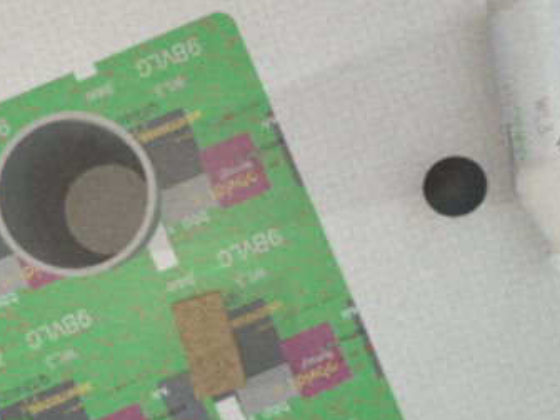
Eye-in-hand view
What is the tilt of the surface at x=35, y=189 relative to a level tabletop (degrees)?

87°

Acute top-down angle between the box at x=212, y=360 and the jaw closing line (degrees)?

74°

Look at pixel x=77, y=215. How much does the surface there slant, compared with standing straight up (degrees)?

90°

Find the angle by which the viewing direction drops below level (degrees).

83°

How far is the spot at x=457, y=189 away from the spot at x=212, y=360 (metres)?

0.20 meters

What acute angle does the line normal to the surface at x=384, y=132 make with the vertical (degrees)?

0°

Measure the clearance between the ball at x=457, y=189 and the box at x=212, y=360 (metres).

0.16 meters

